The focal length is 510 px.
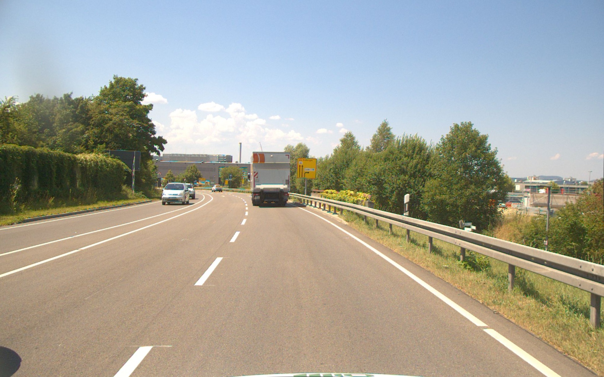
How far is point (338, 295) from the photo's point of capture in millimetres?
7105

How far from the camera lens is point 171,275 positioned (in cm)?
850

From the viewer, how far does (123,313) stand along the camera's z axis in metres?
5.99

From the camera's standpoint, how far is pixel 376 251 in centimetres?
1166

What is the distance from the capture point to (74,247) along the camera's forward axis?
12.1 meters

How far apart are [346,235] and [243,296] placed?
28.5 feet

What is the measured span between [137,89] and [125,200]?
65.1 feet

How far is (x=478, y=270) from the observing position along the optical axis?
883 centimetres

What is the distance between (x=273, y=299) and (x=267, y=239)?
7.36m

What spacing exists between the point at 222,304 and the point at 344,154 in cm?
5856

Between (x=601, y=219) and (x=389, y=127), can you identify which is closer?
(x=601, y=219)

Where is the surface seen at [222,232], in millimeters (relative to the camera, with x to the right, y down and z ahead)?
(-2627, 1413, 15804)

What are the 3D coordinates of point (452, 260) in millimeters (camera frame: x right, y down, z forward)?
(2767, 1358, 9637)

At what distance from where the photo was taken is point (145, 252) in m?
11.2

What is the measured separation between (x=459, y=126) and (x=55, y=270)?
34495 mm

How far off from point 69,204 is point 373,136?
38.6 meters

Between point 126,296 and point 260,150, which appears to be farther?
point 260,150

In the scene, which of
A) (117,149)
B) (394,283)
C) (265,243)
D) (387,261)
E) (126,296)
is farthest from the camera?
(117,149)

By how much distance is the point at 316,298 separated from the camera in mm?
6848

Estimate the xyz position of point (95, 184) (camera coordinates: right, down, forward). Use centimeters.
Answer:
(-1550, -9, 3724)

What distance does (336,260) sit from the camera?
33.3ft

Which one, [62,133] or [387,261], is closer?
[387,261]

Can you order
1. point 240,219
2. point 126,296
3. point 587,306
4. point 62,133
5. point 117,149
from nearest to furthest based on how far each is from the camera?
point 587,306 → point 126,296 → point 240,219 → point 62,133 → point 117,149
